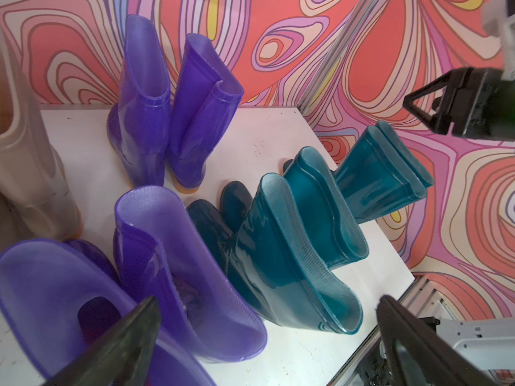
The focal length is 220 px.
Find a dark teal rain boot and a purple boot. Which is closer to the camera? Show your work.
Dark teal rain boot: pixel (291, 266), depth ≈ 22.5 cm
Purple boot: pixel (210, 92), depth ≈ 34.6 cm
Compare the depths: 22.5 < 34.6
Closer to the camera: dark teal rain boot
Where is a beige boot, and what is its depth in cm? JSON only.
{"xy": [12, 163], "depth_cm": 19.1}
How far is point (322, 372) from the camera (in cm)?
43.1
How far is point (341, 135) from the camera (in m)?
0.867
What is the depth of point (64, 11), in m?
0.410
